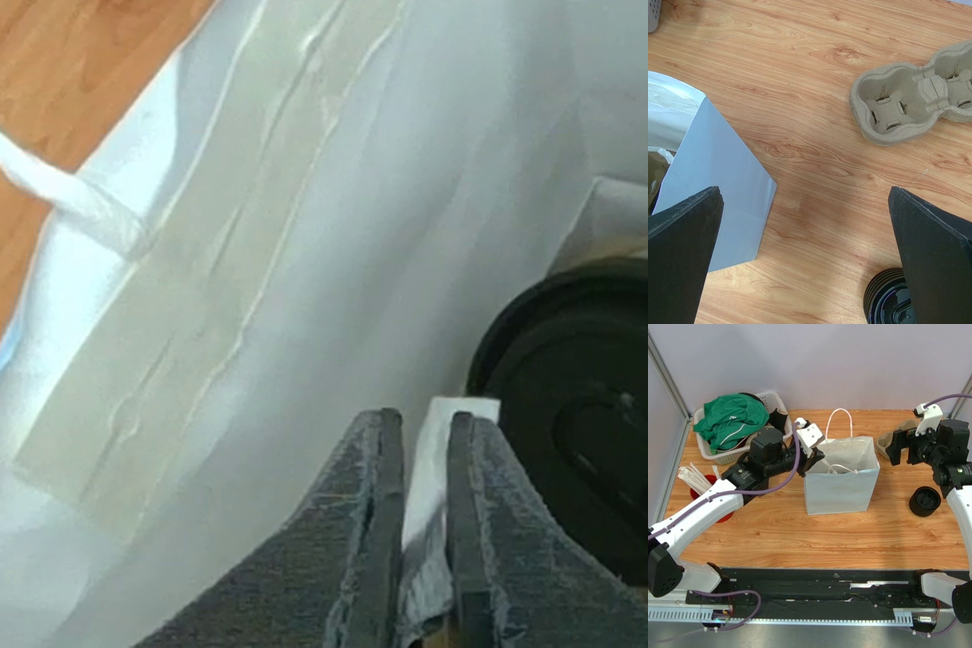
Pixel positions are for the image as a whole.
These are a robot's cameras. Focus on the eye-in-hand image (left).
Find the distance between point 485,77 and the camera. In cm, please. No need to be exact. I'd say 32 cm.
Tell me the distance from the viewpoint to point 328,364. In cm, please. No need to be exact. 29 cm.
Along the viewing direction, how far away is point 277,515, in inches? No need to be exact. 12 in from the camera.
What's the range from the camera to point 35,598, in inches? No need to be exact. Close to 8 in.
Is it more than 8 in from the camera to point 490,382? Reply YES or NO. YES
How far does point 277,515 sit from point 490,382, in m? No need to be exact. Estimated: 0.07 m.
